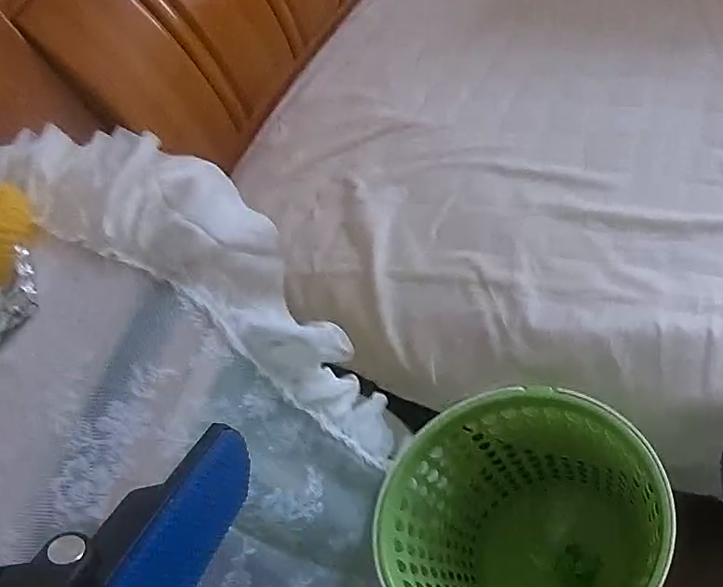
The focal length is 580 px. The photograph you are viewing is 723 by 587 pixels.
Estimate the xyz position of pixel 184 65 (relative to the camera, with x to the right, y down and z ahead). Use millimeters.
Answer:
(-279, -333, 792)

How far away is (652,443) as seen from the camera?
0.49 meters

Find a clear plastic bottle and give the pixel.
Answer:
(581,583)

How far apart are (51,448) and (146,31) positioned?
639 millimetres

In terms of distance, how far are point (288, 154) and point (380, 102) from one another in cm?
16.1

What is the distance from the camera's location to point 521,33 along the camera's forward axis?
83.0cm

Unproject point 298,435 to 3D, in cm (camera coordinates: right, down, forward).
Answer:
(-5.3, 11.4, 45.5)

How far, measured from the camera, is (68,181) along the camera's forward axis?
0.45 meters

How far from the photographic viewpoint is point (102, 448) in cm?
32.2

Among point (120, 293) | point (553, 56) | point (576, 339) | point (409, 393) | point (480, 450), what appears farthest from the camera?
point (553, 56)

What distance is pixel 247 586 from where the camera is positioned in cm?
42.7

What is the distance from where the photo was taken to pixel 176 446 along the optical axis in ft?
1.18

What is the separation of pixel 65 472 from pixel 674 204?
2.074 feet

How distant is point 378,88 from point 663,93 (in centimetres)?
43.7

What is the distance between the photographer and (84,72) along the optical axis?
68.0cm

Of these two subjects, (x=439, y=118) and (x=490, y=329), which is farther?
(x=439, y=118)

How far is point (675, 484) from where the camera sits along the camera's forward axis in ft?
1.68

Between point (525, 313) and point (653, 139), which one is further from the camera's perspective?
point (653, 139)
